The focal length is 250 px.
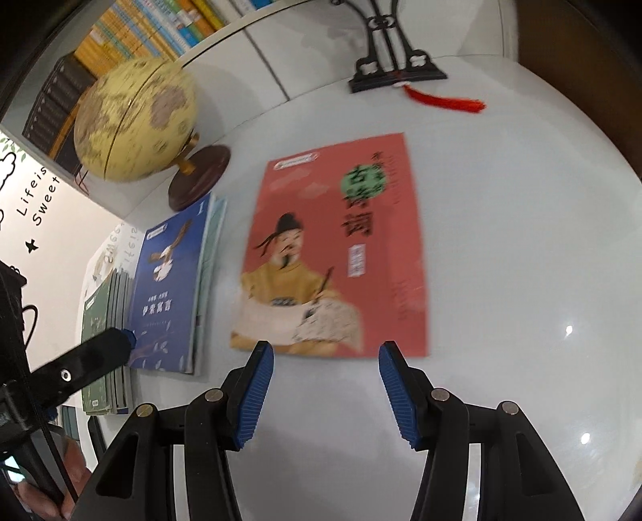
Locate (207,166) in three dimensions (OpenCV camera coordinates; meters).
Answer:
(-0.178, -0.180, 0.318)

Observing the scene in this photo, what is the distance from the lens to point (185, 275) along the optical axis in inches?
10.01

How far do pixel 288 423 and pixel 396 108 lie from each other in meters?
0.364

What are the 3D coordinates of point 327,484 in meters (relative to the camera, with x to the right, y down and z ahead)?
(0.002, 0.150, 0.140)

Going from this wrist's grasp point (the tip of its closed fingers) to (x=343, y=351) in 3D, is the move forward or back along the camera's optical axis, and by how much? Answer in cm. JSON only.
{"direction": "forward", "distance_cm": 4.3}

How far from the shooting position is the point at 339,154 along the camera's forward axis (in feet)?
0.792

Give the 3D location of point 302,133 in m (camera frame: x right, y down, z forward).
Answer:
(-0.029, -0.204, 0.289)

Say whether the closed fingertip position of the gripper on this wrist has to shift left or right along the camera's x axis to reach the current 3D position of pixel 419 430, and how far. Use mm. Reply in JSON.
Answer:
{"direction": "right", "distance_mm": 29}

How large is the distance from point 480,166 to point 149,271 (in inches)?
16.81

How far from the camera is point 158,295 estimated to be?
0.869 feet

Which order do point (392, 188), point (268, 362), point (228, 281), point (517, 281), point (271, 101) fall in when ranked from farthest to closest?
point (271, 101) → point (228, 281) → point (392, 188) → point (517, 281) → point (268, 362)

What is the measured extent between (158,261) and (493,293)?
38.4 cm

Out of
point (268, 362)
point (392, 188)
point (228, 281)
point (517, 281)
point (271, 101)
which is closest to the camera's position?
point (268, 362)

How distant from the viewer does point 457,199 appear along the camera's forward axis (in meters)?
0.182

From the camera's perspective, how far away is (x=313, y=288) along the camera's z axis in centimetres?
19.8

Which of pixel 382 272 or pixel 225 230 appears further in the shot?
pixel 225 230

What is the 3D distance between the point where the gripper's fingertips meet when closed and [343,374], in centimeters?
5.0

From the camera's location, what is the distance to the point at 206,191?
1.039ft

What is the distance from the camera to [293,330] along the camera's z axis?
0.192 m

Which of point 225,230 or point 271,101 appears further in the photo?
point 271,101

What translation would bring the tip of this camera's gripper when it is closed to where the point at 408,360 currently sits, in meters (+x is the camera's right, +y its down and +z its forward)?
(0.057, 0.016, 0.027)

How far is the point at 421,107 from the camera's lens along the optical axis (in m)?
0.236

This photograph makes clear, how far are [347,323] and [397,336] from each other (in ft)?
0.124

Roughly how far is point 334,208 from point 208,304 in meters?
0.161

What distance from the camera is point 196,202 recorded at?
321 mm

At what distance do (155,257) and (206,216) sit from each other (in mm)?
113

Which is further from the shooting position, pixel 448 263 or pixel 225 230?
pixel 225 230
